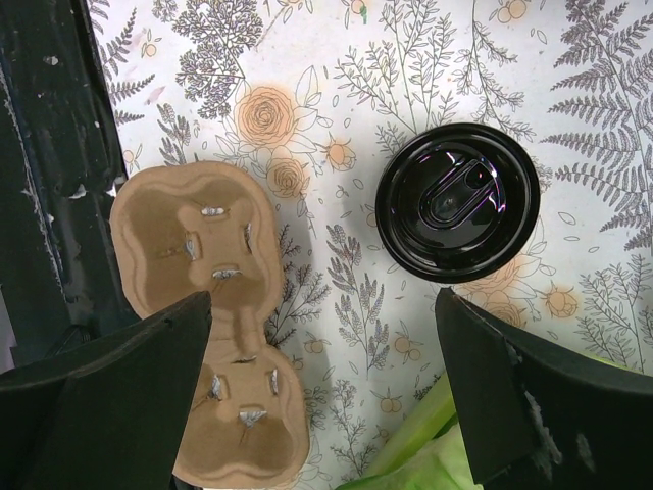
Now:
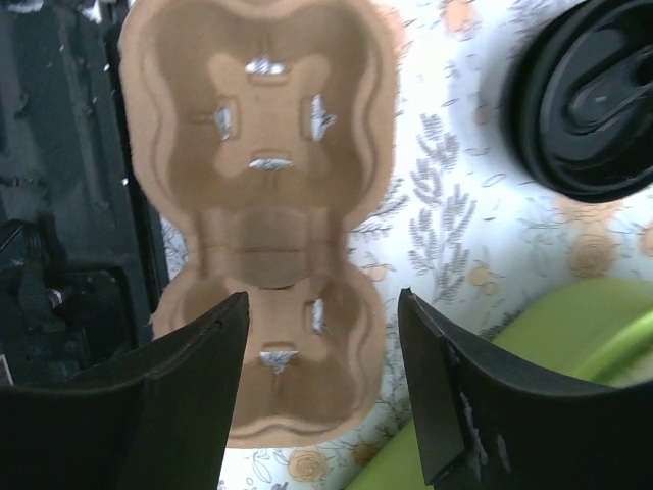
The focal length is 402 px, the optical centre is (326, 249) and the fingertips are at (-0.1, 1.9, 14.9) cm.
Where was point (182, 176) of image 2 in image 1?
[156, 292]
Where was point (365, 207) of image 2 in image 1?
[268, 304]
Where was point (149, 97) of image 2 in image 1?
[128, 249]
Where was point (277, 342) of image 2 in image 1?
[249, 404]
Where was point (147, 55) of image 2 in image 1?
[125, 226]
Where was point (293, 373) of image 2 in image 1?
[257, 428]
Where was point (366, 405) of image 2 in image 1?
[300, 455]
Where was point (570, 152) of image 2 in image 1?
[447, 241]
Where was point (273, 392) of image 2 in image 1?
[241, 444]
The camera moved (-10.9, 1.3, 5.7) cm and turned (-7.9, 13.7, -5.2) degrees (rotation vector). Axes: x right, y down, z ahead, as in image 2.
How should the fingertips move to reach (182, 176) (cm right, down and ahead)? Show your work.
Match in image 1: (156, 292)
Lens distortion: small
Corrected for the turn = (156, 292) rotated by (7.9, -13.7, 5.2) degrees = (27, 216)
Disparity in x = 27 - 182 = -155 px
Pixels from centre = 27 - 326 = -299 px
Depth = (focal length * move right - pixels from centre * move ahead) / disparity = (402 * (-10.9) - (-299) * 5.7) / (-155) = (-4381.8 - (-1704.3)) / (-155) = -2677.5 / (-155) = 17.3 cm
Right of the camera = (x - centre x) * depth / focal length = (182 - 326) * 17.3 / 402 = -6.2 cm
Down from the camera = (y - centre y) * depth / focal length = (176 - 249) * 17.3 / 402 = -3.1 cm
Offset = (right, down, depth) - fingertips = (-6.2, -3.1, 17.3) - (-0.1, 1.9, 14.9) = (-6.1, -5.0, 2.4) cm
If I closed now, would that point be between the fingertips? no
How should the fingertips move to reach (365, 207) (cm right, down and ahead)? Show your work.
Match in image 1: (268, 304)
Lens distortion: small
Corrected for the turn = (268, 304) rotated by (7.9, -13.7, 5.2) degrees = (163, 240)
Disparity in x = 163 - 365 = -202 px
Pixels from centre = 163 - 326 = -163 px
Depth = (focal length * move right - pixels from centre * move ahead) / disparity = (402 * (-10.9) - (-163) * 5.7) / (-202) = (-4381.8 - (-929.1)) / (-202) = -3452.7 / (-202) = 17.1 cm
Right of the camera = (x - centre x) * depth / focal length = (365 - 326) * 17.1 / 402 = 1.7 cm
Down from the camera = (y - centre y) * depth / focal length = (207 - 249) * 17.1 / 402 = -1.8 cm
Offset = (right, down, depth) - fingertips = (1.7, -1.8, 17.1) - (-0.1, 1.9, 14.9) = (1.8, -3.7, 2.2) cm
If I closed now, would that point be between the fingertips? no
